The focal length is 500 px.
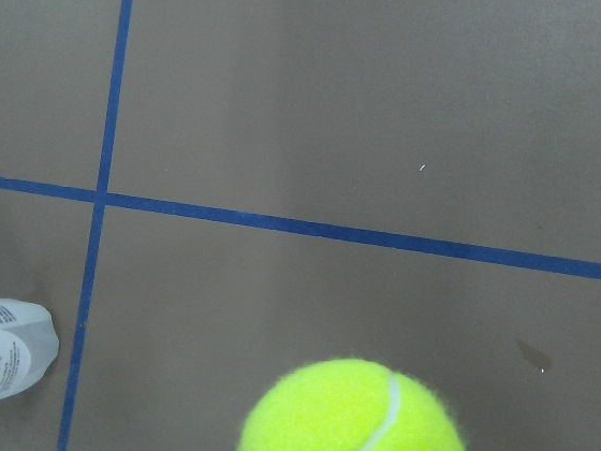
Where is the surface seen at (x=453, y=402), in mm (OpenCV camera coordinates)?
(102, 117, 331)

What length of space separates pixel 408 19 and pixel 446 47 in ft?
0.11

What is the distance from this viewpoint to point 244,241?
37.1cm

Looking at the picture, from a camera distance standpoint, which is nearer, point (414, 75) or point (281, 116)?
point (414, 75)

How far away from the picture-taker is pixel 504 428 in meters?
0.32

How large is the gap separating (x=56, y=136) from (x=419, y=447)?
393mm

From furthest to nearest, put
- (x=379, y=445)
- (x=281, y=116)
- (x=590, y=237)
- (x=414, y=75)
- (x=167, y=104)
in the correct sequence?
(x=167, y=104) > (x=281, y=116) > (x=414, y=75) > (x=590, y=237) > (x=379, y=445)

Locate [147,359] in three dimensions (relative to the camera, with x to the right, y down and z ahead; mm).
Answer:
(-119, 104, 389)

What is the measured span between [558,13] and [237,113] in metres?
0.23

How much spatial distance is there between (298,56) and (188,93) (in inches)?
3.62

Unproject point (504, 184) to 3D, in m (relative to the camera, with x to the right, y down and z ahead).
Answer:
(0.135, -0.027, 0.325)

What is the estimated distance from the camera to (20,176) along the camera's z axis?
1.390 ft

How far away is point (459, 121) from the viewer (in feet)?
1.09

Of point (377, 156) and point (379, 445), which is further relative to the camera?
point (377, 156)

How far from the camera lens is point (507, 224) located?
0.32 metres

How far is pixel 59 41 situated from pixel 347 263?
30.7 cm

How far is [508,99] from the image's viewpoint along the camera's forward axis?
32.5 cm

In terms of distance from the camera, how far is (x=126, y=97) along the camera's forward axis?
39.9 centimetres

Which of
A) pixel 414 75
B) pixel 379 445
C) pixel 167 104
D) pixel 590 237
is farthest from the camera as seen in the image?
pixel 167 104

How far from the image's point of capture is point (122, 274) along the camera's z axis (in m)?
0.40

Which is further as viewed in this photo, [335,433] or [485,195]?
[485,195]

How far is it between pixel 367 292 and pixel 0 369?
0.824 feet

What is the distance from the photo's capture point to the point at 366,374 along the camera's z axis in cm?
14.7
